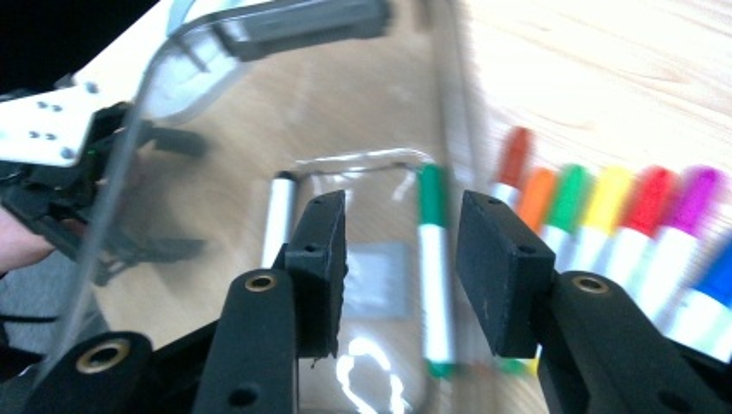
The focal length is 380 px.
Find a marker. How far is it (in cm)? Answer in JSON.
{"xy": [437, 345], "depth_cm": 21.5}
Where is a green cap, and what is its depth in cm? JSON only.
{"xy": [575, 176], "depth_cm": 23.2}
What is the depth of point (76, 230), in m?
0.255
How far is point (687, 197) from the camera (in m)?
0.211
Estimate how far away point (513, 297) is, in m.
0.074
